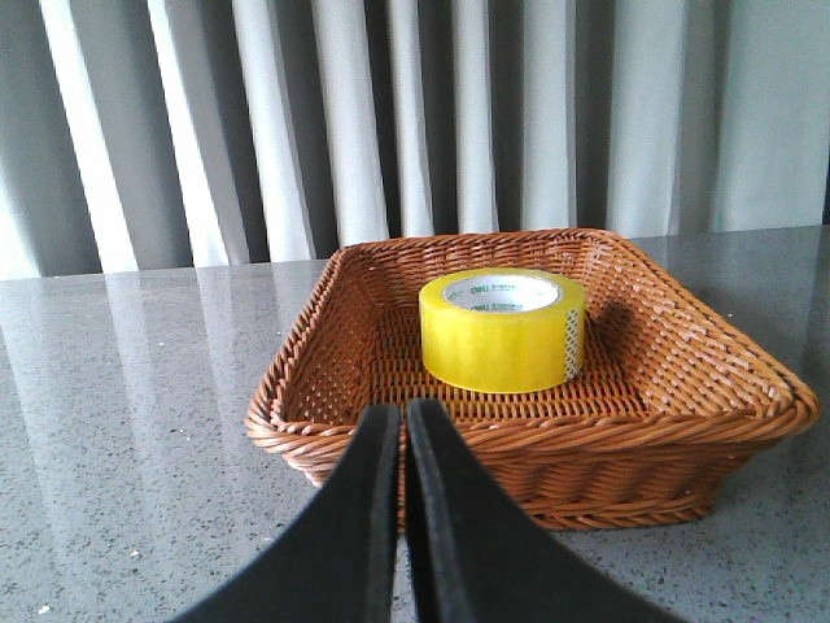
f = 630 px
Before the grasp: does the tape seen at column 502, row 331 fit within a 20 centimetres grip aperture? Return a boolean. true
